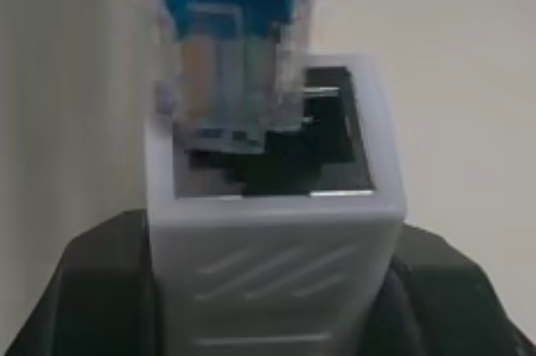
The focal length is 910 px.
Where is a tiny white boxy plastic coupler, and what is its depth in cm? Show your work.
Location: (274, 272)
Endpoints: (151, 240), (403, 222)
Apparent size = √((403 − 151)² + (240 − 222)²) = 253 px
Real size ≈ 2.0 cm
Depth = focal length × real size / apparent size = 910 × 2.0 / 253 = 7.2 cm
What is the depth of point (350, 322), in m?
0.081
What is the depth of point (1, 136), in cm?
11.5
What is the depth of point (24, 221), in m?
0.109
